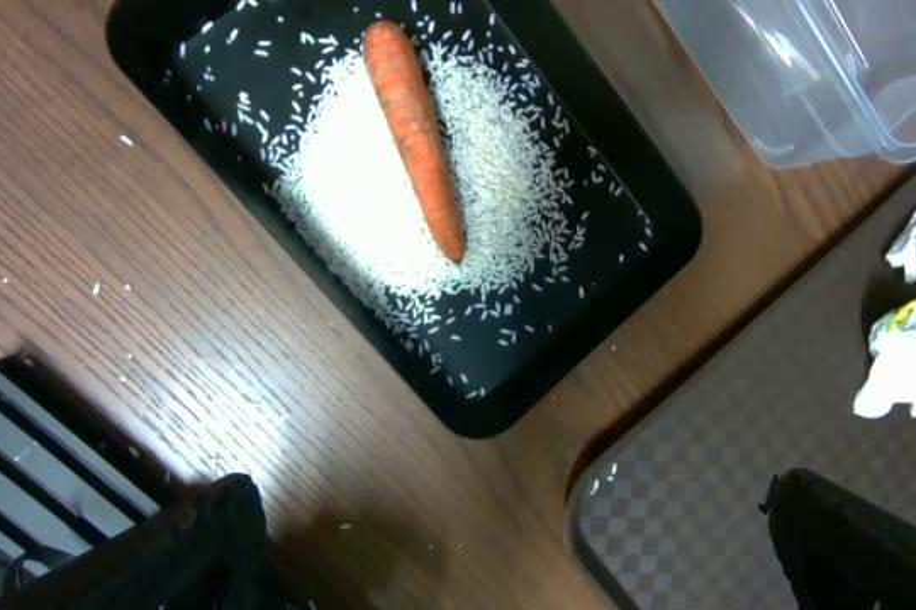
[request] how far is the black tray at <647, 217> off the gripper centerline, left or right?
[reply] 8.3 cm to the right
[request] How much farther forward along the gripper's pointing direction is the orange carrot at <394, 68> than the fingertips?
[reply] About 23.5 cm
[request] sideways offset the orange carrot vs gripper
[reply] 6.1 cm to the left
[request] Quick check: fingertips to the black tray at <647, 217>, along the approach axis, how far?
[reply] About 26.3 cm
